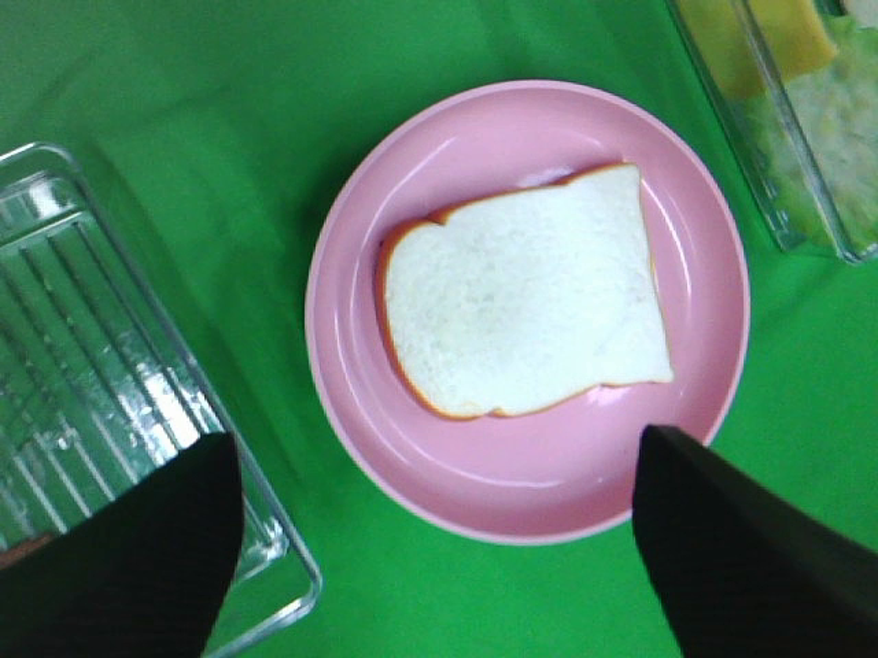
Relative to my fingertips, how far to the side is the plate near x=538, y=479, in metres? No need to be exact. 0.05 metres to the right
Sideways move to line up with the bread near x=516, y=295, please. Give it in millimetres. 38 millimetres to the right
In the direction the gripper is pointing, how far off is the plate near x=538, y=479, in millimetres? 171 millimetres
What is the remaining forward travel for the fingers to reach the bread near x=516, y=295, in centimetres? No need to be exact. 18 centimetres
